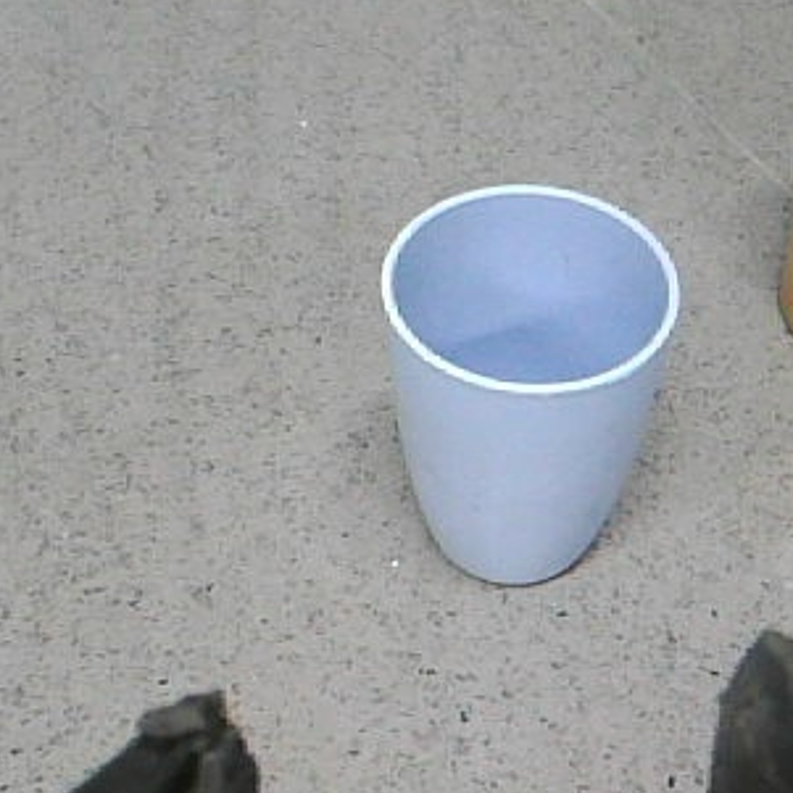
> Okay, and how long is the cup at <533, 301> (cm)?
11.5 centimetres.
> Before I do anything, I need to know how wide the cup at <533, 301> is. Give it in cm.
About 7.1 centimetres.
